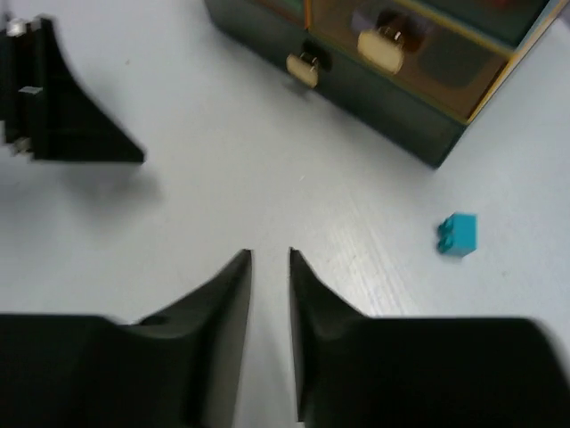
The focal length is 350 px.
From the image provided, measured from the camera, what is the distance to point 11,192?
394mm

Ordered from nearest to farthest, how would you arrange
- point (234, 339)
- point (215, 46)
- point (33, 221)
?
point (234, 339)
point (33, 221)
point (215, 46)

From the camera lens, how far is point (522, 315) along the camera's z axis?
30.2cm

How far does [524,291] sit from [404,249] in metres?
0.109

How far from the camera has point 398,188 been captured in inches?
13.78

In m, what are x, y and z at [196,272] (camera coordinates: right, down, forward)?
(-0.088, 0.052, 0.343)

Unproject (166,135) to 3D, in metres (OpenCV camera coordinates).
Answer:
(-0.135, -0.095, 0.398)

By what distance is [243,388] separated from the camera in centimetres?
30.6

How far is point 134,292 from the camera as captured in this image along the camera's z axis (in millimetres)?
343

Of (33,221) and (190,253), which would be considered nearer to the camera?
(190,253)

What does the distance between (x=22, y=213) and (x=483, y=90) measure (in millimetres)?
462

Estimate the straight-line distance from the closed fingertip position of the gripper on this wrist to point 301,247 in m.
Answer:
0.193

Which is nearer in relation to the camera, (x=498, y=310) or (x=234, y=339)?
(x=234, y=339)

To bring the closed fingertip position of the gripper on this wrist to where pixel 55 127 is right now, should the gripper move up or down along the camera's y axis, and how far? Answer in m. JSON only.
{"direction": "up", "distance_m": 0.085}

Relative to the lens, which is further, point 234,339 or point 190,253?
point 190,253

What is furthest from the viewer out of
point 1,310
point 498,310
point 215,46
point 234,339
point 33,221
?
point 215,46

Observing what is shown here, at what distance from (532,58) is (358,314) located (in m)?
0.439

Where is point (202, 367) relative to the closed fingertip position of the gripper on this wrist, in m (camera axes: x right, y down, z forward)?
(-0.008, 0.009, -0.090)

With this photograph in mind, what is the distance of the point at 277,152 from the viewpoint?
37.6 cm

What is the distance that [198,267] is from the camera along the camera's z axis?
0.345m

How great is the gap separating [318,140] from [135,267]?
0.231 meters

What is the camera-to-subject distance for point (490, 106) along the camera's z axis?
369 mm

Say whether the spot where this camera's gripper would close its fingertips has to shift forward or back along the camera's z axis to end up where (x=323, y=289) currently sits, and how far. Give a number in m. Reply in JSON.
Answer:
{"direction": "back", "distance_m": 0.049}

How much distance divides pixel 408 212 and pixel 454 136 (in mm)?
82

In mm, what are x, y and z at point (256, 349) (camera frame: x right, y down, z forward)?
(-26, 117, 315)

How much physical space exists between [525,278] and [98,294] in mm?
405

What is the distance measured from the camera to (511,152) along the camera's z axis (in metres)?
0.350
